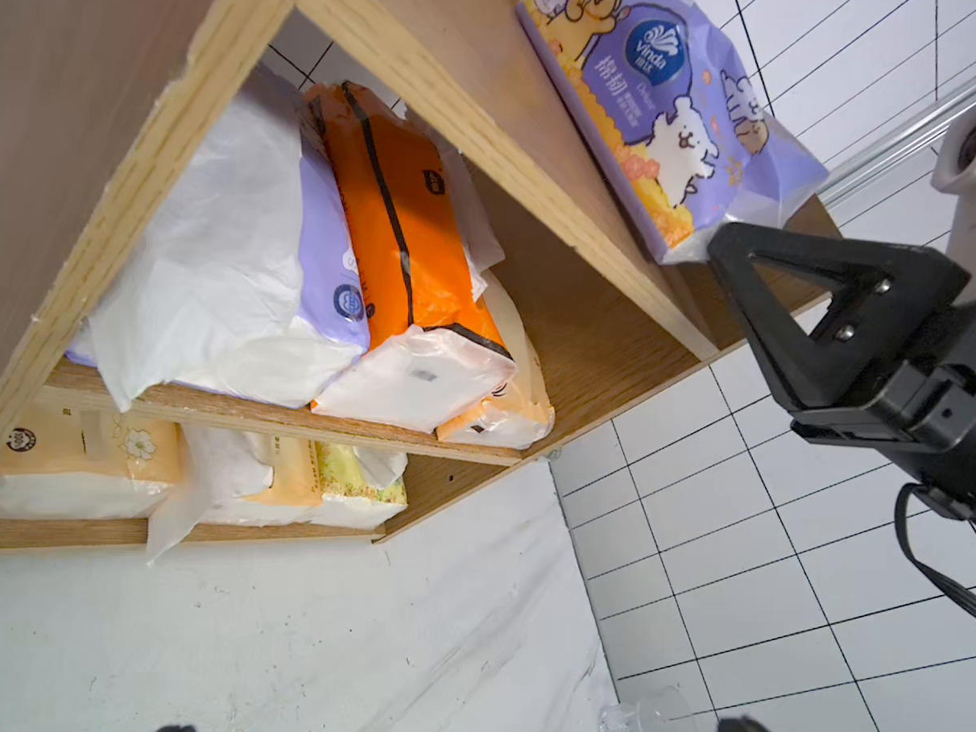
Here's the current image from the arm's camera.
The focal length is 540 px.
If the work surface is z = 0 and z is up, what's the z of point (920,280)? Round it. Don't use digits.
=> Thirty-nine centimetres.
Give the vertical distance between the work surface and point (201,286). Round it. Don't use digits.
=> Twenty-four centimetres.
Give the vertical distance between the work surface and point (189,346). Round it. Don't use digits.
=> Twenty-three centimetres.
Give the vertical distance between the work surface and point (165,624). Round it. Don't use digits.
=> Zero centimetres.
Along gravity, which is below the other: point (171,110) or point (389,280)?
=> Point (389,280).
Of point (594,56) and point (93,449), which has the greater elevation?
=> Point (594,56).
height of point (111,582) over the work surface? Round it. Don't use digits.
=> Zero centimetres.
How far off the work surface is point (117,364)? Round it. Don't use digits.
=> Twenty-one centimetres.
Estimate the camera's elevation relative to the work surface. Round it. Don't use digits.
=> Thirty-five centimetres.
